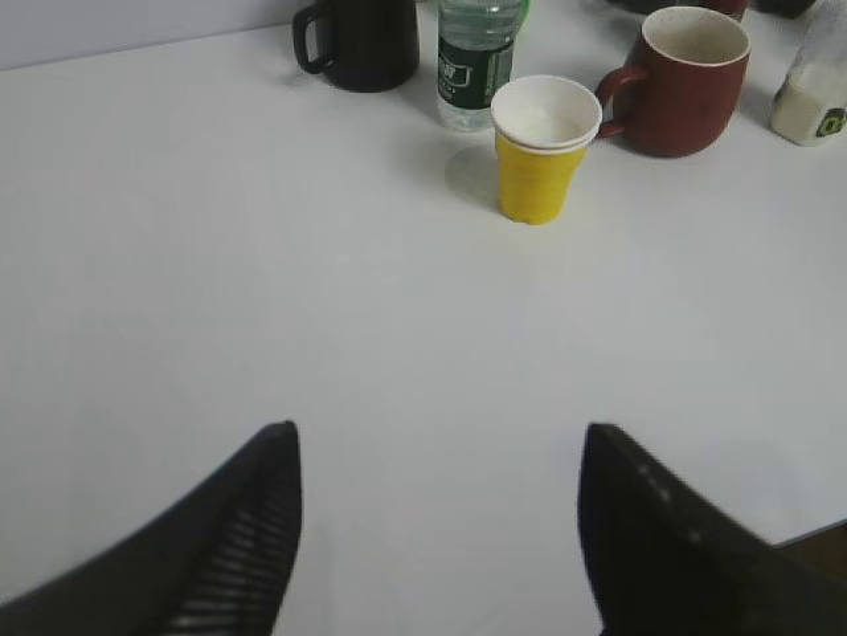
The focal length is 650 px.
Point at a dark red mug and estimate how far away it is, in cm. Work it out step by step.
Pixel: (675, 92)
Opposite edges: (626, 63), (736, 100)
Size in the image = √((736 − 626)² + (100 − 63)²) = 116 px
True size ≈ 8.5 cm
Depth = focal length × true size ÷ size in the image = 650 × 8.5 ÷ 116 = 47.6 cm
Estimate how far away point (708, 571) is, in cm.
7.3
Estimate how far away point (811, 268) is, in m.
0.442
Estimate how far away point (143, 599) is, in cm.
6.7
